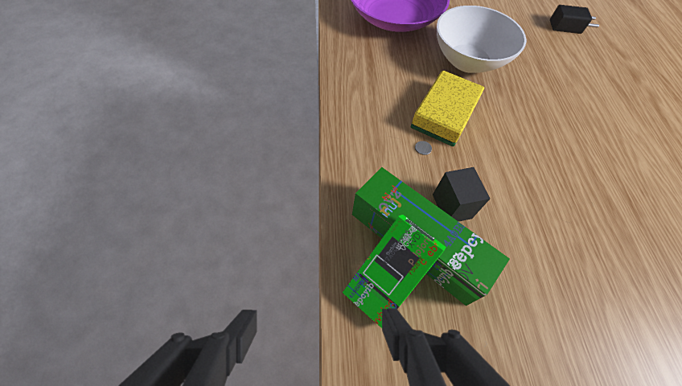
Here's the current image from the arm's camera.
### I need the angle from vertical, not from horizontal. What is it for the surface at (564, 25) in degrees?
0

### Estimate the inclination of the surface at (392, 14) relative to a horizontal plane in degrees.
0

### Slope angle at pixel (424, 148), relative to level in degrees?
0

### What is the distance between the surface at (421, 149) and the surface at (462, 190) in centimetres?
8.9

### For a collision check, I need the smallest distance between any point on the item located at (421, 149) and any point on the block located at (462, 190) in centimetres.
5.0

